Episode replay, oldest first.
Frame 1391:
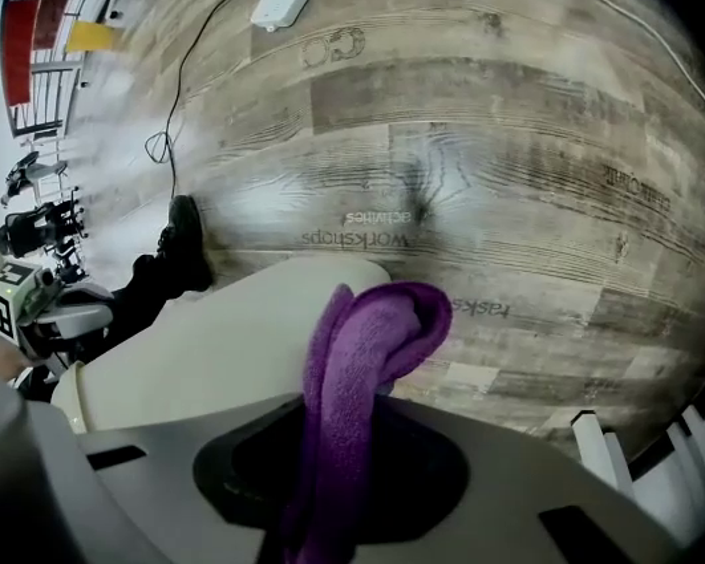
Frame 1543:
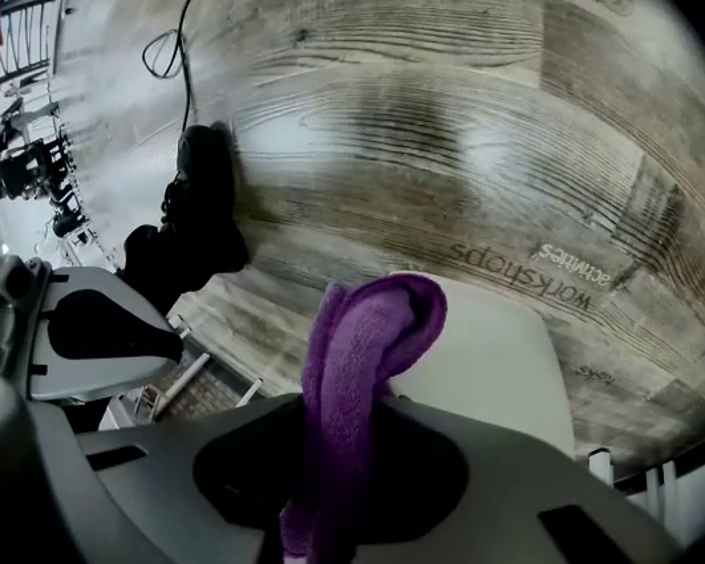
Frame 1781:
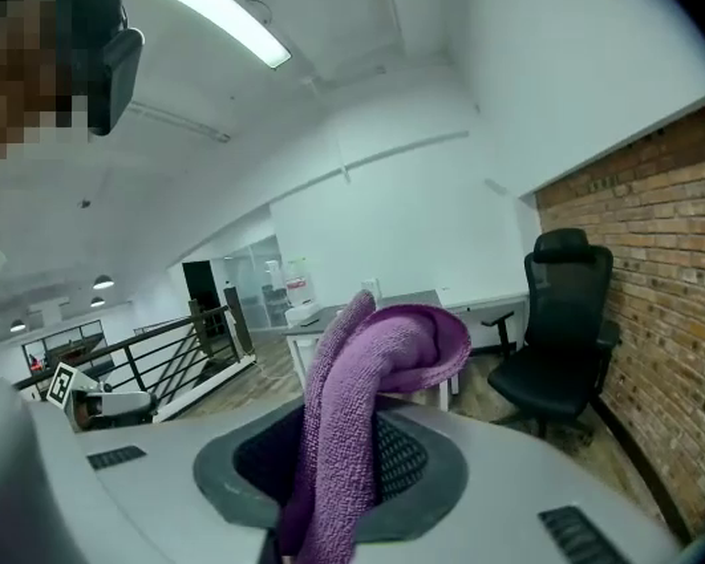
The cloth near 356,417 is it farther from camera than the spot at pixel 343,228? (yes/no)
no

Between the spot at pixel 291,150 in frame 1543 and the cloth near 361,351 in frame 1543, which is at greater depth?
the spot at pixel 291,150 in frame 1543

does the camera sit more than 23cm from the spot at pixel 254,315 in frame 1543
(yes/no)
yes

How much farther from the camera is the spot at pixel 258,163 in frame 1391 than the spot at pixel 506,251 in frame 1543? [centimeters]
14.6cm

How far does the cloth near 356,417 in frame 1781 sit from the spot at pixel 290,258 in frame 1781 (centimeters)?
231.4cm

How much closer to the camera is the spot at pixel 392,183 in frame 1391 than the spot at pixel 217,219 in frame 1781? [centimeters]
224.9cm

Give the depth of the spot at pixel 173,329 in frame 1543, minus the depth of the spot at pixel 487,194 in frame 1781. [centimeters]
-144.9cm

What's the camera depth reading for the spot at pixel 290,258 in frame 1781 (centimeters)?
224.4cm

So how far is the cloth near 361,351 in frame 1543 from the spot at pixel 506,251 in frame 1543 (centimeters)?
19.5cm

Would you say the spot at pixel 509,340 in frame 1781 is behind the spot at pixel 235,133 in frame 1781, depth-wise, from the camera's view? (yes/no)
no

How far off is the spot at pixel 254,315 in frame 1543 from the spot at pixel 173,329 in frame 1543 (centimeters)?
44.5cm

